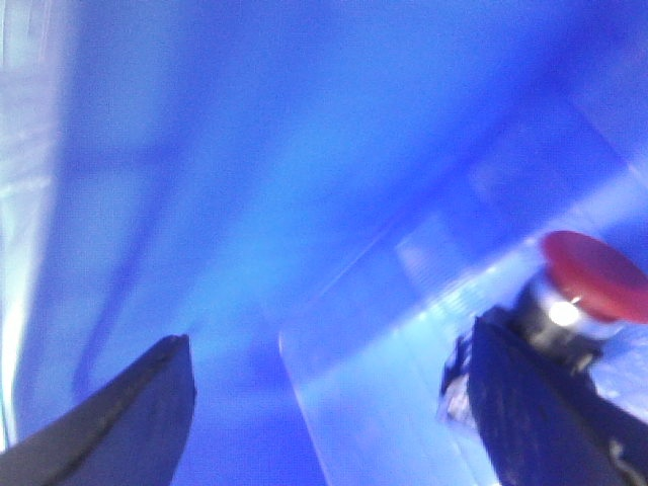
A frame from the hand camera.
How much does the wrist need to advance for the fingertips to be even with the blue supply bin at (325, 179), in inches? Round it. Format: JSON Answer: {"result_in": 3}
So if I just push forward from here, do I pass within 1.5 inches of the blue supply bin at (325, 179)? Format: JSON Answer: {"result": true}
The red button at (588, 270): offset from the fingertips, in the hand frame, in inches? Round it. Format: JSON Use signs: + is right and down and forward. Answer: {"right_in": 3, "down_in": 0, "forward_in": 2}
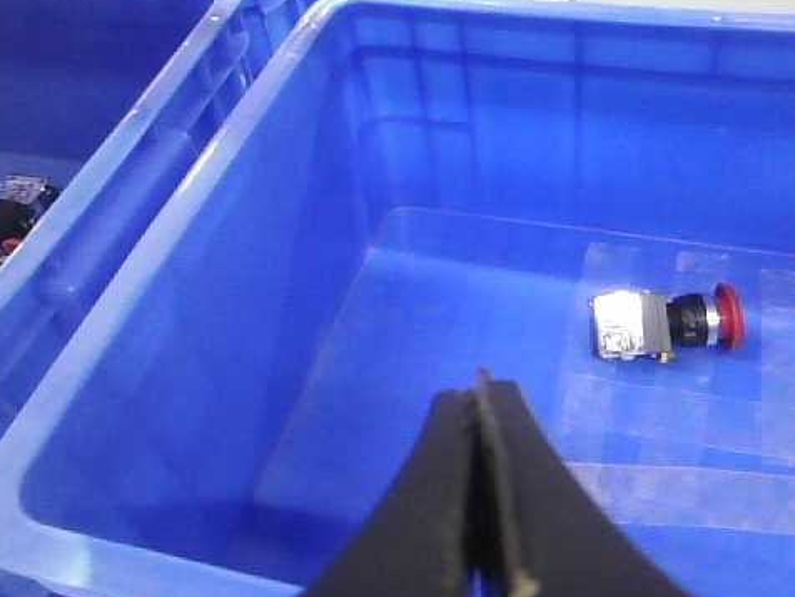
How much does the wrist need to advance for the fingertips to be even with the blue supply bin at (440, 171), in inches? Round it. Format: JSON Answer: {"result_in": 16}
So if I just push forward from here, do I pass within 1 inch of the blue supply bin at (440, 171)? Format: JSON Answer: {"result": false}
